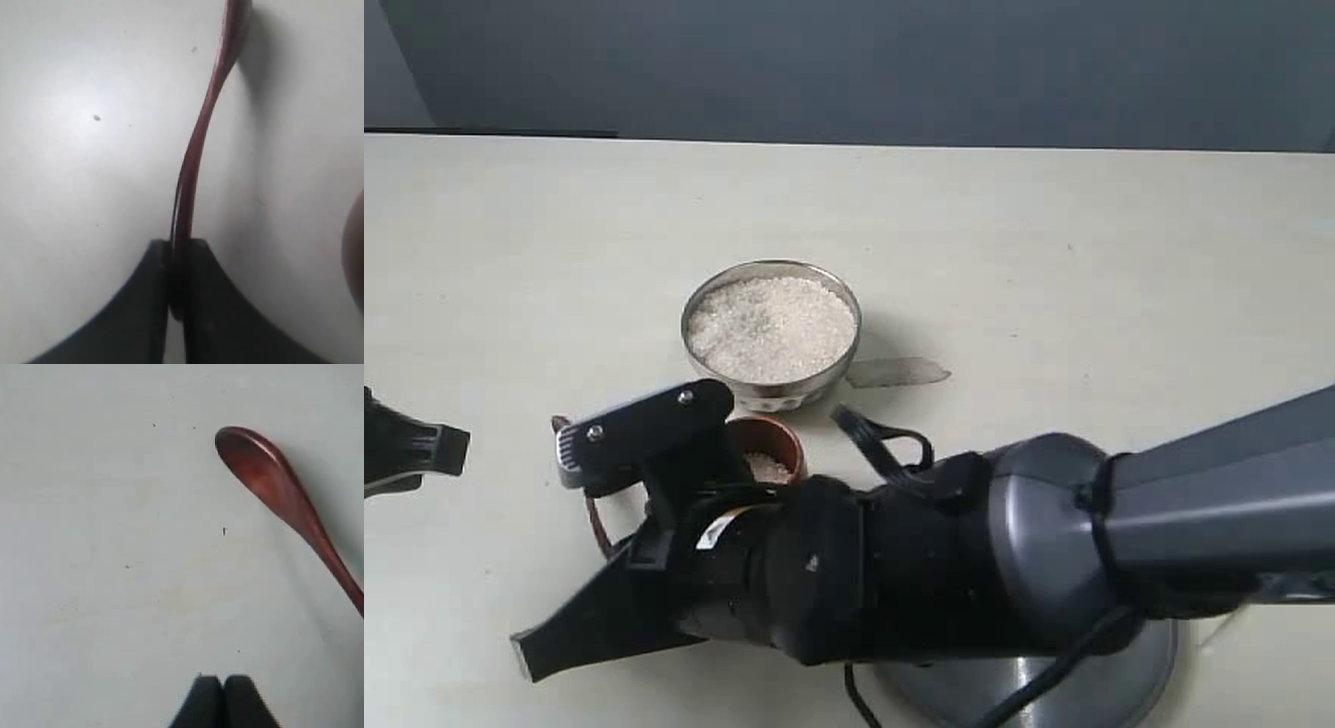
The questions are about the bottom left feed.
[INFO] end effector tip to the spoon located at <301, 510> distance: 13.8 cm
